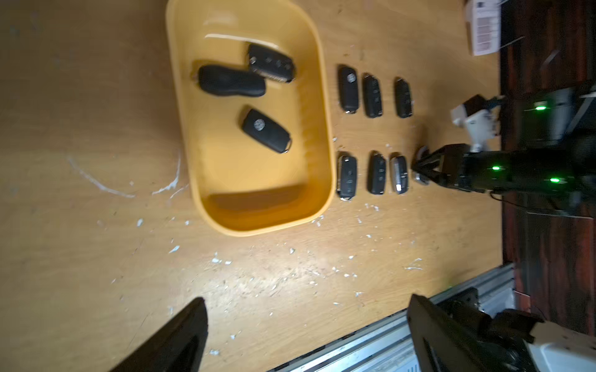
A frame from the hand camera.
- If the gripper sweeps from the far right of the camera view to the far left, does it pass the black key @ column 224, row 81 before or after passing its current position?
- after
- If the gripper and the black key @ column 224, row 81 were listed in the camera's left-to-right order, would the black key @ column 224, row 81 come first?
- yes
